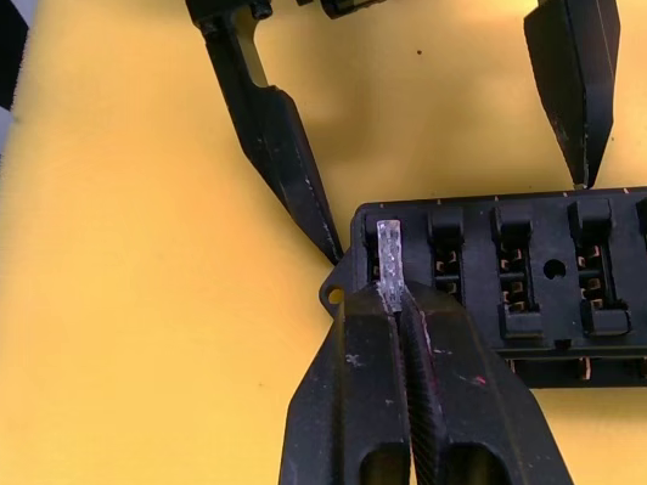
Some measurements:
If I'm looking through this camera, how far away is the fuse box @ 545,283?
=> Roughly 0.111m
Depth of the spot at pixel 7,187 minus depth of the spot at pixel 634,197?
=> Roughly 0.074m
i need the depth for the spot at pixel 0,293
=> Roughly 0.168m
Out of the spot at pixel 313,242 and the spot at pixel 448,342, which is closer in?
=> The spot at pixel 448,342
